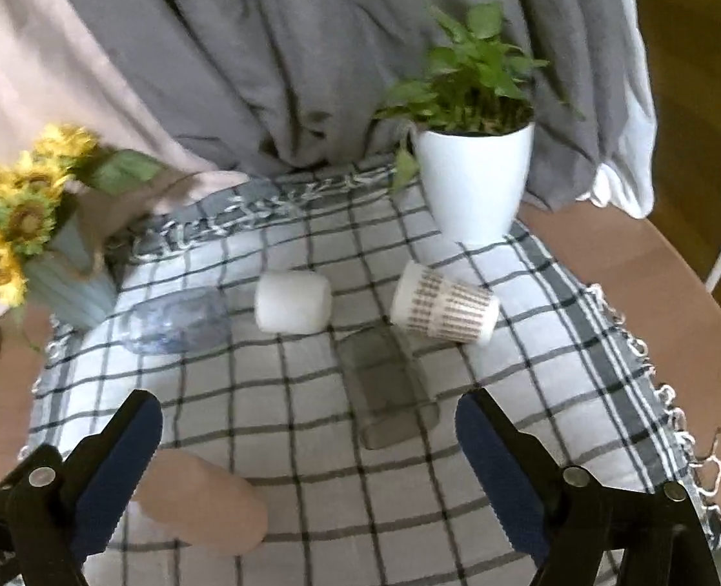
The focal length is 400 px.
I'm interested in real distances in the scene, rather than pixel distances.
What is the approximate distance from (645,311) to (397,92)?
1.141ft

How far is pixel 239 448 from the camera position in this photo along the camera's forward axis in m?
0.329

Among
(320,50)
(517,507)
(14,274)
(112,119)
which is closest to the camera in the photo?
(517,507)

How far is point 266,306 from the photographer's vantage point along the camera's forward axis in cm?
37.0

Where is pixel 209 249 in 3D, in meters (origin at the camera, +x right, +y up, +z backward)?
(-0.212, 0.061, -0.529)

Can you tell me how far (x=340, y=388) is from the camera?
36.0 centimetres

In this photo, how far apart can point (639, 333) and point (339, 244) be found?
37.1 cm

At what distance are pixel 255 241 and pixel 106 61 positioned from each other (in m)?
0.347

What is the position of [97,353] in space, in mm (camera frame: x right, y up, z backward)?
(-336, -82, -427)

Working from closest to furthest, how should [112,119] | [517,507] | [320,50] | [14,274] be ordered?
1. [517,507]
2. [14,274]
3. [320,50]
4. [112,119]

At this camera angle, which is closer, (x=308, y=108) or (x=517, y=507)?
(x=517, y=507)

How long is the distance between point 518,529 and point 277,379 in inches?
12.86

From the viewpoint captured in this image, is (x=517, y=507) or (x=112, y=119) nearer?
(x=517, y=507)

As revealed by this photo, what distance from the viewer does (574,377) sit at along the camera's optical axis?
324 mm

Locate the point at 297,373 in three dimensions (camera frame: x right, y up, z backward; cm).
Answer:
(-6.0, -7.8, -37.7)

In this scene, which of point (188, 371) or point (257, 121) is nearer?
point (188, 371)

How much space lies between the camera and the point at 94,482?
6.3cm

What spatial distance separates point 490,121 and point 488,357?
0.794ft

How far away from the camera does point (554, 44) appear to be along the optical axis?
0.334 metres

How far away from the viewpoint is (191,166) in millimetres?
552

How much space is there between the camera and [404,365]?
1.026 ft

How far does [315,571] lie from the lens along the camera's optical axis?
0.818 feet

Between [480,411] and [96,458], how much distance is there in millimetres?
95
